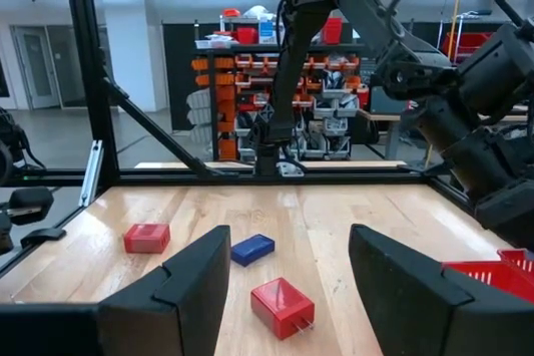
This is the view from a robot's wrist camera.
In the wrist view, the vertical jog that puts the tool tip in line with the red plug charger at (282, 306) is eighteen centimetres down.
Counting only the direction the gripper points, the red plug charger at (282, 306) is ahead of the jaw tips by seventeen centimetres.
